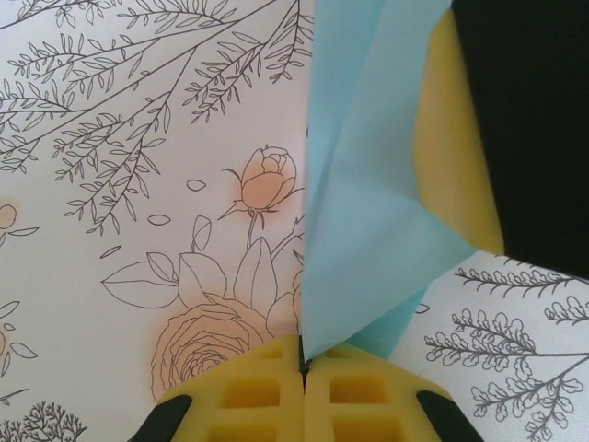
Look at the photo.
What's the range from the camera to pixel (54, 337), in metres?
It's 0.112 metres away.
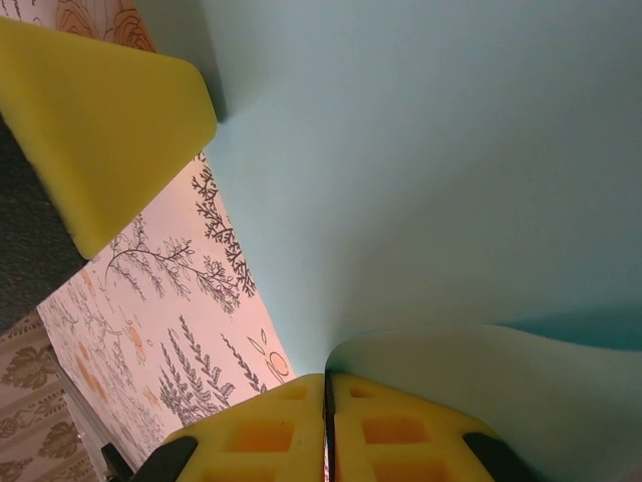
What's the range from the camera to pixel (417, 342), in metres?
It's 0.073 metres away.
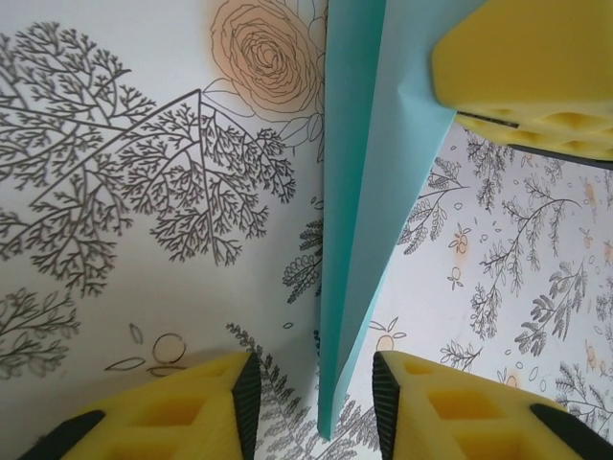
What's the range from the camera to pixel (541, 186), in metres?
It's 0.223 metres away.
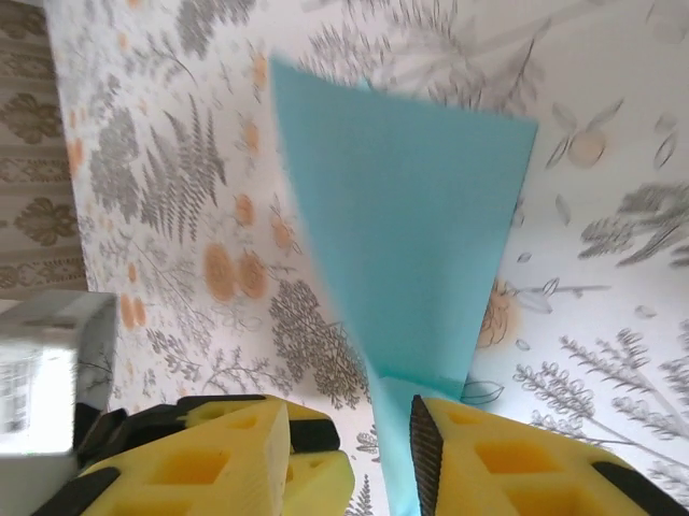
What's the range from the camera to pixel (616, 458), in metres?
It's 0.064 metres away.
